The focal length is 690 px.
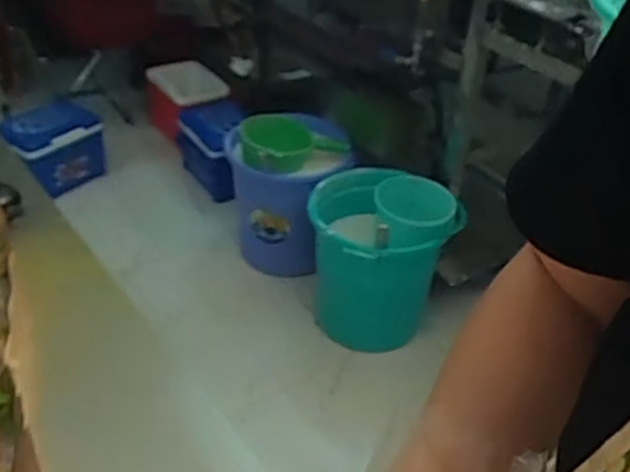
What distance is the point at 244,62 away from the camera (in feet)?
8.231

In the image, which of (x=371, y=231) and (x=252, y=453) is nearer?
(x=252, y=453)

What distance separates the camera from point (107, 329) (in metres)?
1.414

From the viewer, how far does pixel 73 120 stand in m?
2.124

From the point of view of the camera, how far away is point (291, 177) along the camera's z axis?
67.65 inches

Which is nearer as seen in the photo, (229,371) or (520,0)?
(520,0)

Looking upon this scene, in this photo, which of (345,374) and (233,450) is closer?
(233,450)

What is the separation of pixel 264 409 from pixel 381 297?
373mm

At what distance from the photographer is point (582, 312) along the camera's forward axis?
1.217ft

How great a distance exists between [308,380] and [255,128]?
2.159 feet

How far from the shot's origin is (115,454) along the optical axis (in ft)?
4.659

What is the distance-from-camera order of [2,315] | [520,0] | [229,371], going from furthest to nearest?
[229,371] > [520,0] > [2,315]

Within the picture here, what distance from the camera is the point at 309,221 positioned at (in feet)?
5.792

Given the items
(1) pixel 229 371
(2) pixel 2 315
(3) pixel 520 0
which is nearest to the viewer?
(2) pixel 2 315

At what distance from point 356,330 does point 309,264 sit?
0.839 ft

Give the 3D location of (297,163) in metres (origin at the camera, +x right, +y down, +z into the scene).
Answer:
(-0.045, -0.182, 1.725)

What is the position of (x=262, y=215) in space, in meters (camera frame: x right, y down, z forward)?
(-0.137, -0.054, 1.798)

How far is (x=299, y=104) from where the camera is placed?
272.8 cm

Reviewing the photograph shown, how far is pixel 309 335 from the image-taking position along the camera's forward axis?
1731 mm

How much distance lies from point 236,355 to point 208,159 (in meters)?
0.770

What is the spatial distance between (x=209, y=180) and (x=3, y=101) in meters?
0.970

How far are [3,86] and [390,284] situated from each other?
1.806m

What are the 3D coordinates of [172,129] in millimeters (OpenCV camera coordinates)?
(-507, -380, 2462)
